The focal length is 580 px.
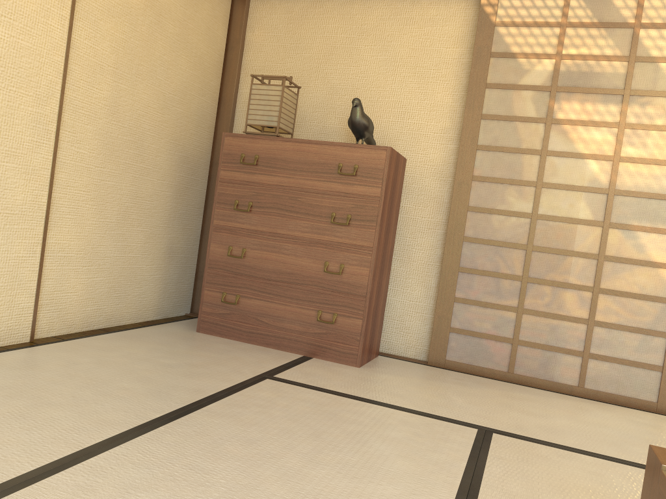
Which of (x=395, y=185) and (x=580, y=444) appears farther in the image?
(x=395, y=185)

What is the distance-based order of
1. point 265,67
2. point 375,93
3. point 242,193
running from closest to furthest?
point 242,193, point 375,93, point 265,67

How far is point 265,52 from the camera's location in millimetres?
3945

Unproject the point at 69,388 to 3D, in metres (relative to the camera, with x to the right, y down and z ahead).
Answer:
(-0.96, 0.51, 2.11)

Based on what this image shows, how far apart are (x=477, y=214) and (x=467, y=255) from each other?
242mm

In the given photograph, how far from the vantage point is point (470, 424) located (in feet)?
7.74

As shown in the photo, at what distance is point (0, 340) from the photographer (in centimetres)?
257

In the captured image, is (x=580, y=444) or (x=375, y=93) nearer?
(x=580, y=444)

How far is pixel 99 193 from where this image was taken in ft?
9.99

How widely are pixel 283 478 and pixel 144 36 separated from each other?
8.46 ft

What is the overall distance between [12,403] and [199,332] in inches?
60.5

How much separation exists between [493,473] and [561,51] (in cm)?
241

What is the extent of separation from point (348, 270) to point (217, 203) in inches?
35.4

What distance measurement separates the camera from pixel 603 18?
3.16m

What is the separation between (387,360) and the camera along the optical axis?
3.38m

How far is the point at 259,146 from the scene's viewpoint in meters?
3.30

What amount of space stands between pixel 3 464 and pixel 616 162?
307 cm

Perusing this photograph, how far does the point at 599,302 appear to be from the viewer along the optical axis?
10.3ft

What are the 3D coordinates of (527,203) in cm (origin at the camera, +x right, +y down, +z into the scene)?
(110, -26, 328)

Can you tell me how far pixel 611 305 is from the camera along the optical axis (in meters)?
3.13

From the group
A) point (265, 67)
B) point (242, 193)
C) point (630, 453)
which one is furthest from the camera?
point (265, 67)

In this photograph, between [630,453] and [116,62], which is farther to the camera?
[116,62]

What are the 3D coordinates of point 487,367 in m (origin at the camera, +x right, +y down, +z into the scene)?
(0.89, 0.68, 3.34)
